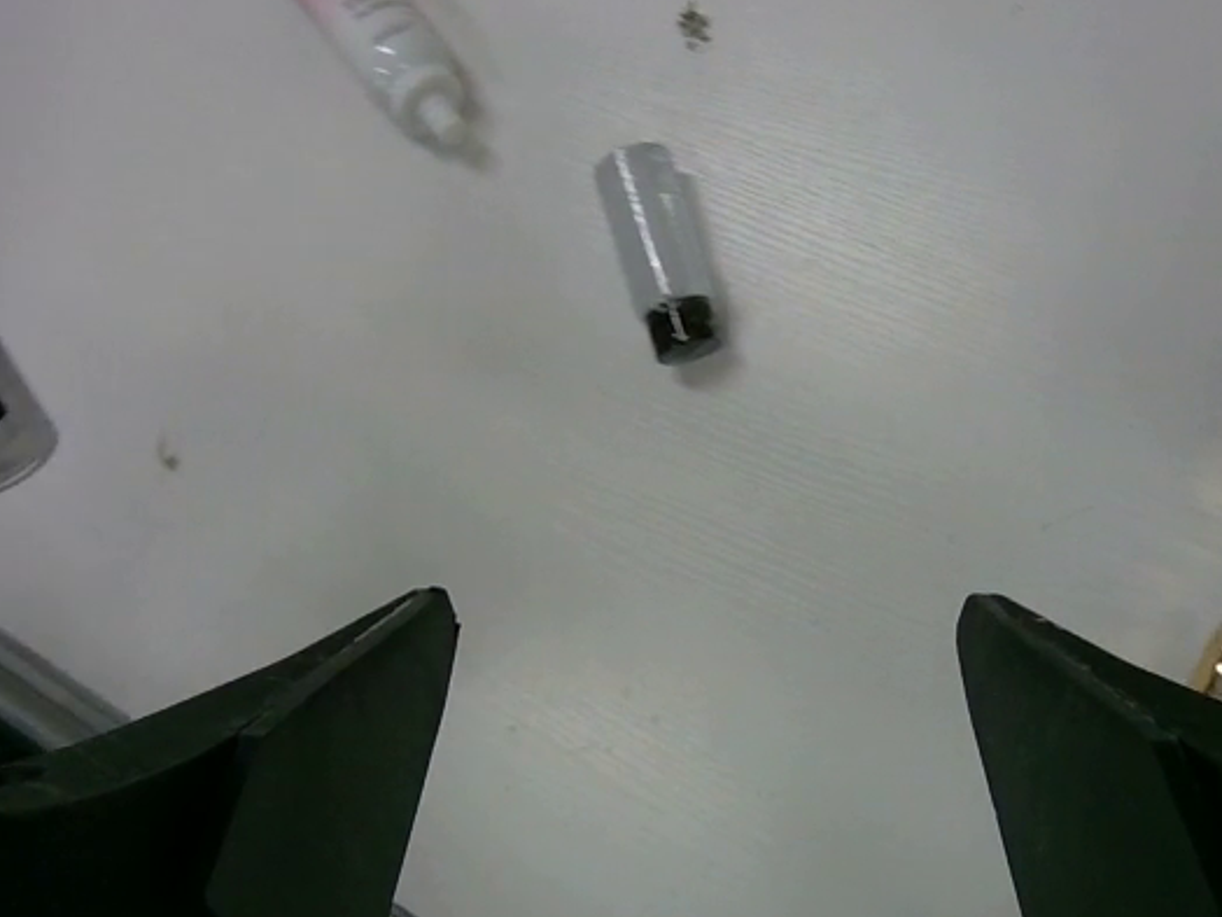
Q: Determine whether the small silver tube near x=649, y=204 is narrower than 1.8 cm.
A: no
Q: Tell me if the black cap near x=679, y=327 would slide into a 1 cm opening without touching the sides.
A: no
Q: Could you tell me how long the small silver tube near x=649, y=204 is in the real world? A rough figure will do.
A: 10 cm
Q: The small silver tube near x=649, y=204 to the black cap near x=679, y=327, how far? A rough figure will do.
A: 6 cm
